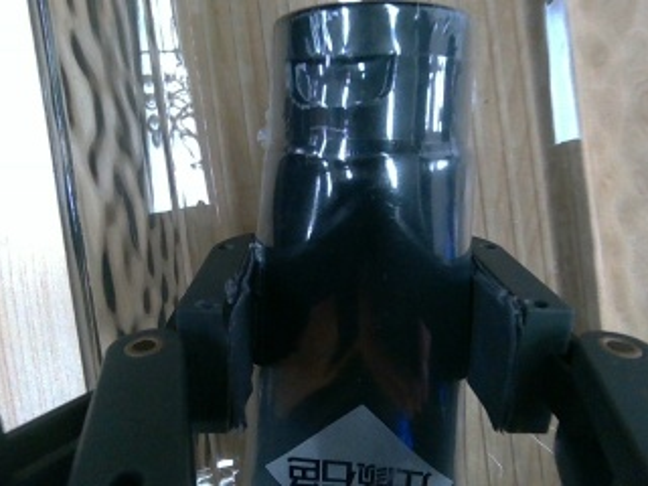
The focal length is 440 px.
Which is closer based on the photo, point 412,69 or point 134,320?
point 412,69

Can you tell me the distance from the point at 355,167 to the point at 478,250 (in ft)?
0.123

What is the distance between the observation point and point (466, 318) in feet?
0.285

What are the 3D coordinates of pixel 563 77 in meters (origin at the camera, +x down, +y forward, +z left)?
(-0.059, 0.159, -0.086)

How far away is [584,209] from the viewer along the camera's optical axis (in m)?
0.160

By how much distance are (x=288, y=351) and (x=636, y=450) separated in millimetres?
54

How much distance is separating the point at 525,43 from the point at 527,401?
0.134 meters

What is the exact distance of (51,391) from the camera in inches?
5.99

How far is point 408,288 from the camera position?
0.261 feet

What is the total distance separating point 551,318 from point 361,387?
1.35 inches

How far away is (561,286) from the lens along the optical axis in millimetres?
161

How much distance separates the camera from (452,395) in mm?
86

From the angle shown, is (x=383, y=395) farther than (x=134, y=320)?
No

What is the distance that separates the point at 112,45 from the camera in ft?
0.493

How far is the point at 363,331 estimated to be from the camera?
0.261ft

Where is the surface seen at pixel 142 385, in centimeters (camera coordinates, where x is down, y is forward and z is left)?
(2.0, 5.9, 2.5)

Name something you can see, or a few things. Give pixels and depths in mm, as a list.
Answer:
- glossy dark cylinder (363, 152): 77 mm
